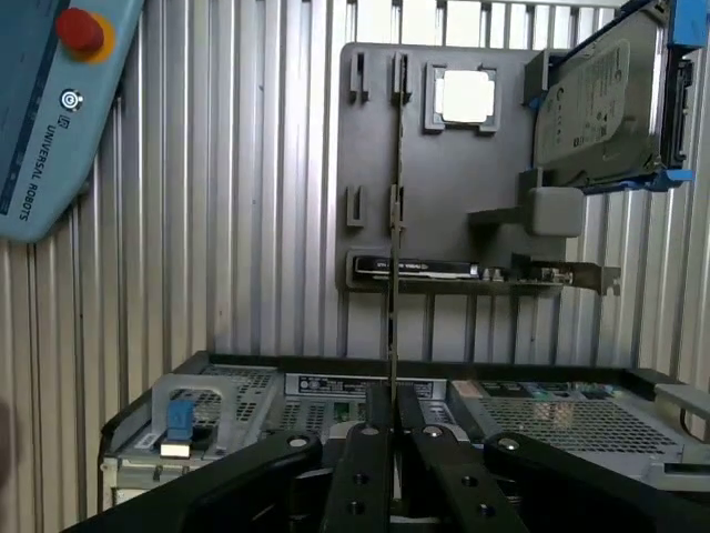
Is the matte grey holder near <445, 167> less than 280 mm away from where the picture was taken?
No.
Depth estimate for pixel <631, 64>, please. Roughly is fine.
260 mm.
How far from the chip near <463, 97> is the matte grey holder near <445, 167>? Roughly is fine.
59 mm.
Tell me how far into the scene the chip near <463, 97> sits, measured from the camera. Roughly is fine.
367 mm.
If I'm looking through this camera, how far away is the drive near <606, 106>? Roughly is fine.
282 mm.
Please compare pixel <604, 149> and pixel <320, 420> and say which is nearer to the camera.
Pixel <604, 149>.
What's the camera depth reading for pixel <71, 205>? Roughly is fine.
384 mm.
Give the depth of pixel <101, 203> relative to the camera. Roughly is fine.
385 mm.
